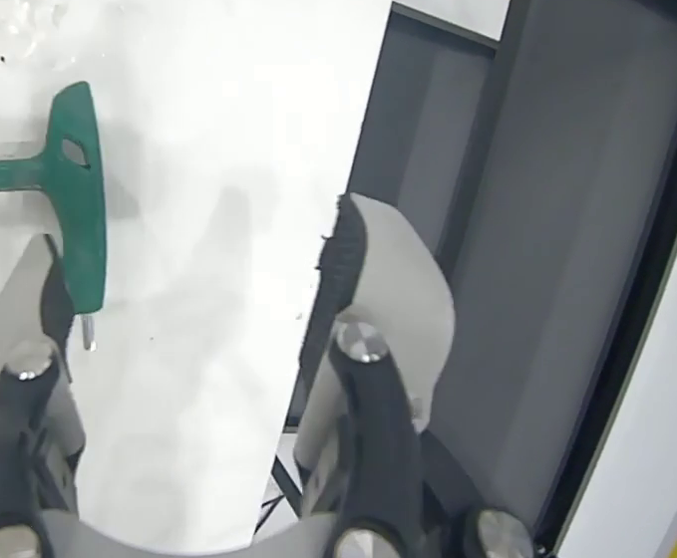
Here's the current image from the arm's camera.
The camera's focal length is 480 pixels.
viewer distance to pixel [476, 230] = 22 in
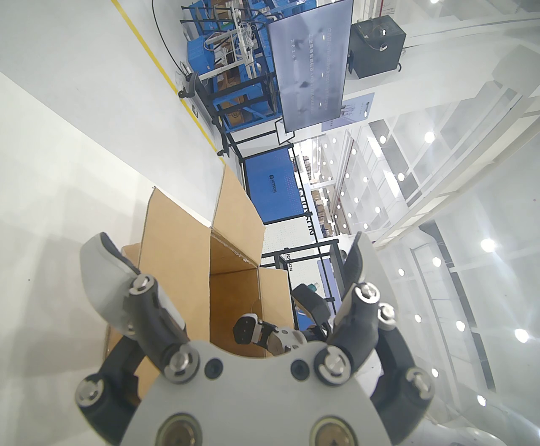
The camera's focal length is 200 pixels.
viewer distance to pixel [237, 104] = 113 in
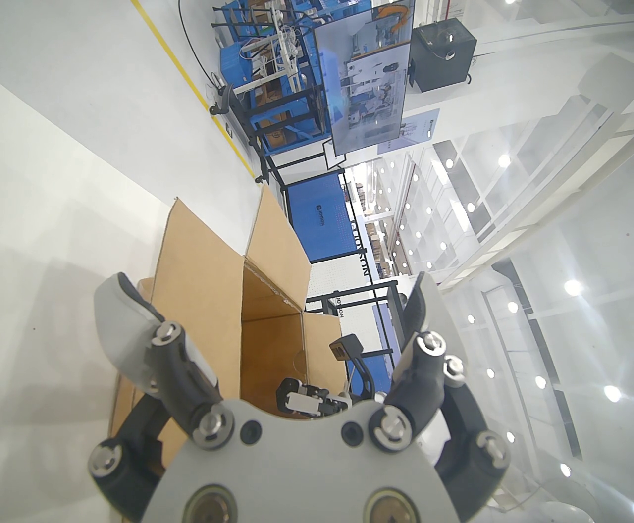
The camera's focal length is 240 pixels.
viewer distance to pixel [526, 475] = 161 in
